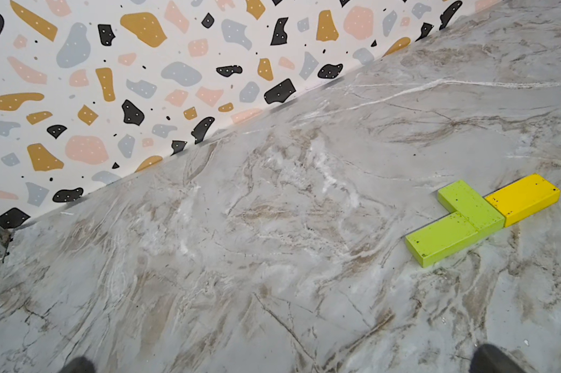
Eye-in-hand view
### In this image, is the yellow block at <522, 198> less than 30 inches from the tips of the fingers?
yes

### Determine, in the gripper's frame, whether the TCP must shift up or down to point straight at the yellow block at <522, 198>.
down

